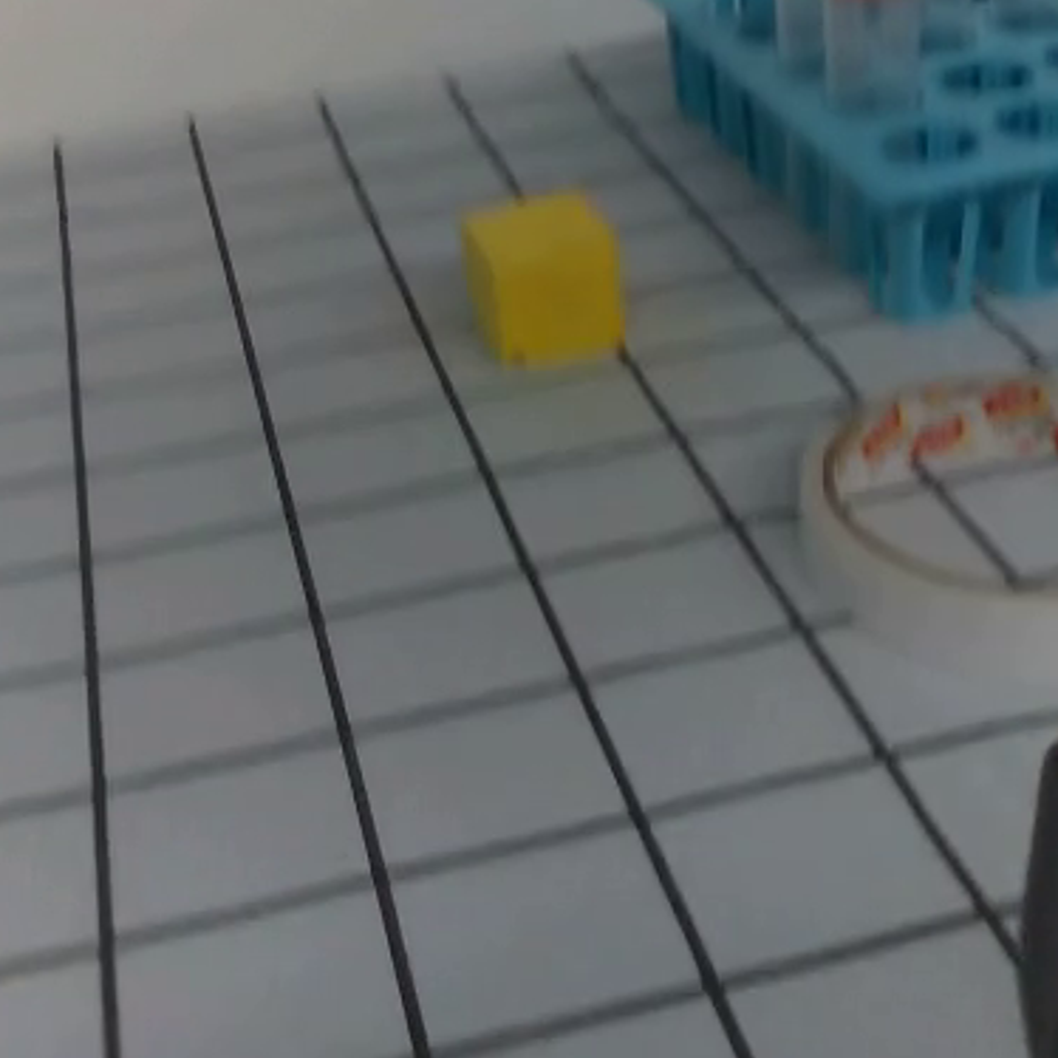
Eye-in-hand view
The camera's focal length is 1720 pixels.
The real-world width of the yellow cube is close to 1.7 in.
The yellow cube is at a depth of 18.3 in.
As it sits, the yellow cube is 1.4 in tall.
